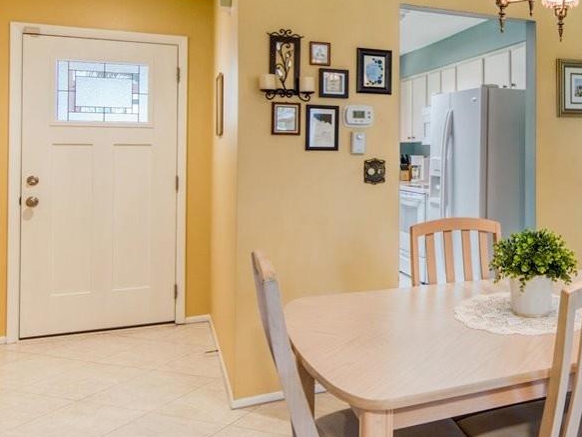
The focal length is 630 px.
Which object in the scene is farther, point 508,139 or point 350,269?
point 508,139

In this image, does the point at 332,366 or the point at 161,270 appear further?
the point at 161,270

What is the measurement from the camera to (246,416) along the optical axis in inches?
131

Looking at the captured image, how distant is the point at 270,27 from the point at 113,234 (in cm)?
213

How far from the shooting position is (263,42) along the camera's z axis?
3195 mm

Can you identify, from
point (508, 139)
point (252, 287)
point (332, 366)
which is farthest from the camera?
point (508, 139)

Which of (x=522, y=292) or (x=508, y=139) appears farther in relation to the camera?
(x=508, y=139)

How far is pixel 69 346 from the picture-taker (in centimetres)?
460

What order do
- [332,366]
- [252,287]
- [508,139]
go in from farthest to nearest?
1. [508,139]
2. [252,287]
3. [332,366]

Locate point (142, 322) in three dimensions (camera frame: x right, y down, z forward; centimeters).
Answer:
(-90, 65, 493)

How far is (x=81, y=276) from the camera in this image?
4787 mm

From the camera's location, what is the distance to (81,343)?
464cm

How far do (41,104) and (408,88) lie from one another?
4.56m

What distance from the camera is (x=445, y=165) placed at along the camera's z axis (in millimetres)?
4852

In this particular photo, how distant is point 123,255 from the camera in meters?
4.82

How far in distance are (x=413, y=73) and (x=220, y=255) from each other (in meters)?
4.66

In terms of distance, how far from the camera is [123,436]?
3240 mm

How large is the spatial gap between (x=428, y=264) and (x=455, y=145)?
228 centimetres

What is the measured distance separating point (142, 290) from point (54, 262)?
1.82ft

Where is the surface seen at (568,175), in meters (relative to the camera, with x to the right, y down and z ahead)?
(1.75, -0.26, 3.68)

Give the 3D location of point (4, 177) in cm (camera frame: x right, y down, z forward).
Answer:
(-166, -31, 462)

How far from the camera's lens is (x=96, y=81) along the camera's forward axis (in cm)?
463

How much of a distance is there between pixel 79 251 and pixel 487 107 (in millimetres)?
2871
